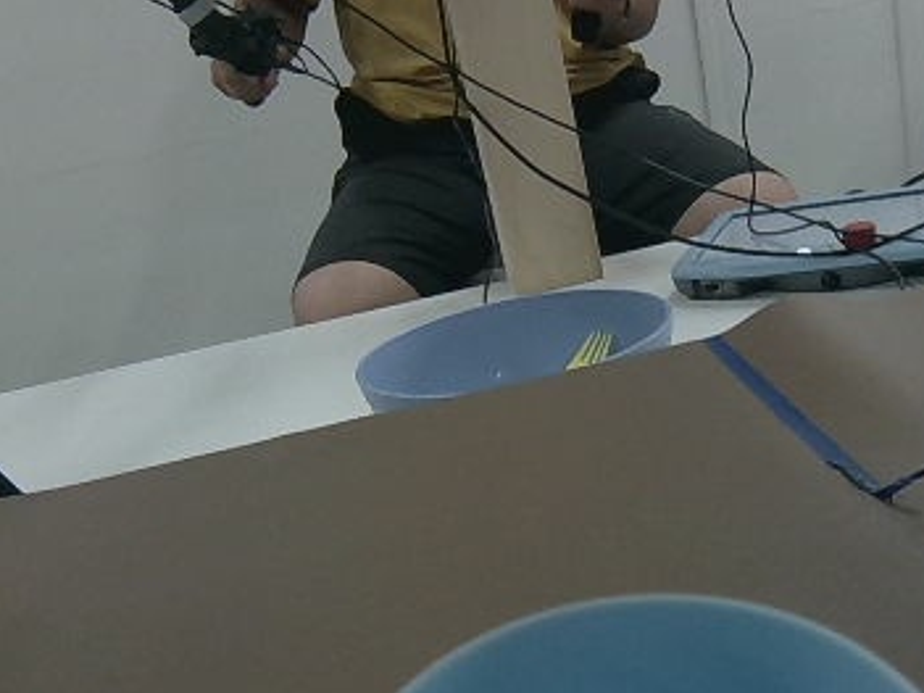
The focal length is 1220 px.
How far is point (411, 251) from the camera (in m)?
1.410
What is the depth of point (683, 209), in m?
1.417
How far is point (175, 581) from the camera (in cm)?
49.7
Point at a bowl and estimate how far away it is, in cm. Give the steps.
Position in the image: (512, 341)
Opposite edges: (356, 375), (669, 307)
Size in the image = sqrt((669 - 356)^2 + (375 - 307)^2) = 320 px
Physical size: about 19.9 cm
Distance from the camera = focal length * physical size / size in the image = 1220 * 19.9 / 320 = 75.9 cm
